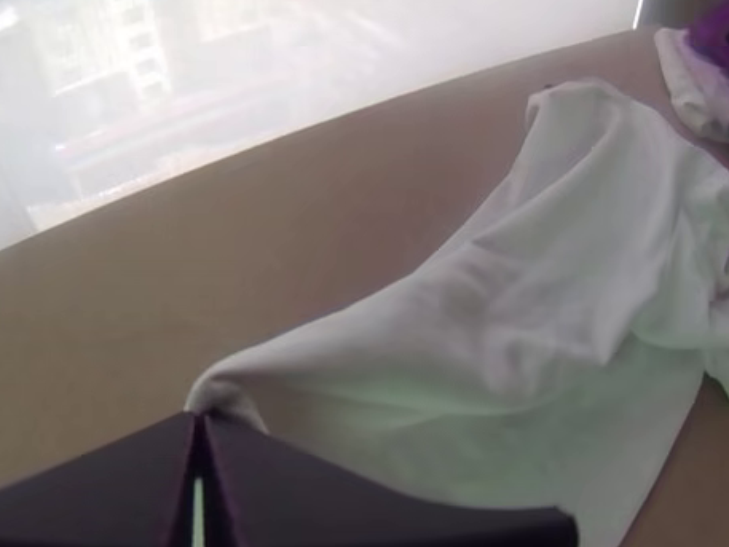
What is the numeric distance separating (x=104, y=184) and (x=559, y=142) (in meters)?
0.55

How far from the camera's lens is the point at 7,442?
0.30 m

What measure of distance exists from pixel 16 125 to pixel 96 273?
293mm

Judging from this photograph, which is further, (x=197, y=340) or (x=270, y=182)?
(x=270, y=182)

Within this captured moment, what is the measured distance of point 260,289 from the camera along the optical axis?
1.278ft

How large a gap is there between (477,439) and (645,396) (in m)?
0.14

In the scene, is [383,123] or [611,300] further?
[383,123]

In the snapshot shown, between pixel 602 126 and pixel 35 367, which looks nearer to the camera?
pixel 35 367

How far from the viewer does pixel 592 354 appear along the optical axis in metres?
0.33

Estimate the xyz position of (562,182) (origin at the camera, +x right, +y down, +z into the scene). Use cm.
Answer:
(14.8, -6.4, 38.3)

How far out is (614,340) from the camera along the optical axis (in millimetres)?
326

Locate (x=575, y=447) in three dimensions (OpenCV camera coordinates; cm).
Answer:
(14.3, 10.8, 32.9)

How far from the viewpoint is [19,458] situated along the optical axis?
29.1 centimetres

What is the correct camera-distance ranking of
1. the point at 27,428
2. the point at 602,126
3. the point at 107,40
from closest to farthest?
the point at 27,428 → the point at 602,126 → the point at 107,40

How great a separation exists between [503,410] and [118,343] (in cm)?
25.9

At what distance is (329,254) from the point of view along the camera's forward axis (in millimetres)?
413

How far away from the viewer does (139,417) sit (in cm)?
32.1

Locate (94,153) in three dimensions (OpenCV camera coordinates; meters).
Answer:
(-0.333, -0.156, 0.622)

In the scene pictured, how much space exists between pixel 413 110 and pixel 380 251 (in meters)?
0.19

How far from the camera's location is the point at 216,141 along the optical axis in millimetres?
718

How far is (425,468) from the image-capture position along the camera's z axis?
1.016 ft

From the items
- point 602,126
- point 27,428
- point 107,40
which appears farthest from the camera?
point 107,40

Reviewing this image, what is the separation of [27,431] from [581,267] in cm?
38.9
